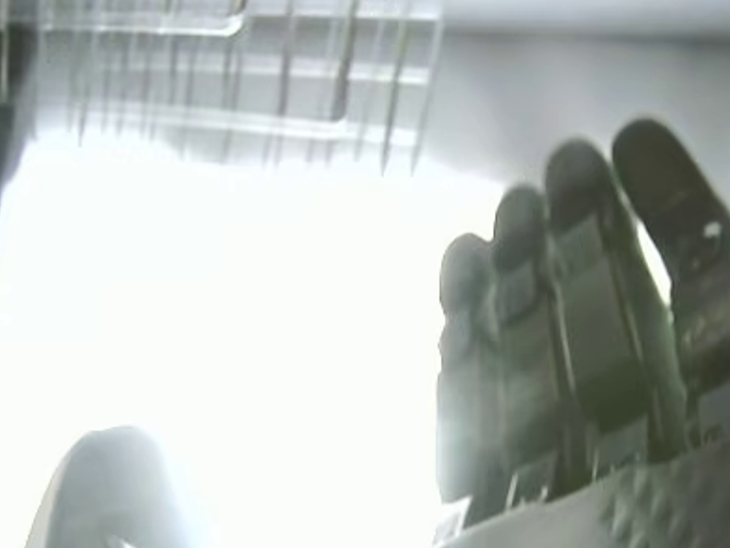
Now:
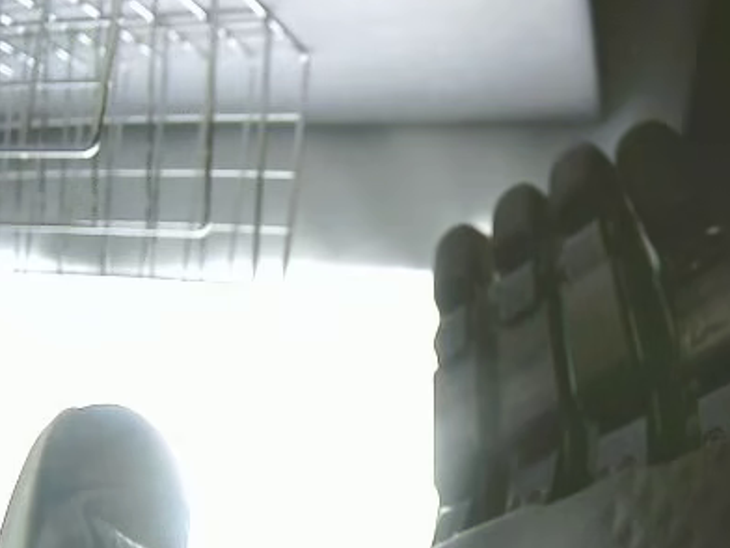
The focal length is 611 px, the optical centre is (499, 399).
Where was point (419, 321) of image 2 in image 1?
hidden
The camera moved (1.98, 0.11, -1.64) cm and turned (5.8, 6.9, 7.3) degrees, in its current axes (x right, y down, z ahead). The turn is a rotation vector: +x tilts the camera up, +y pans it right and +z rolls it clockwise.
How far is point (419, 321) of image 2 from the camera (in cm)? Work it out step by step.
Match in image 1: hidden, so can't triangulate
Depth ≈ 41.9 cm
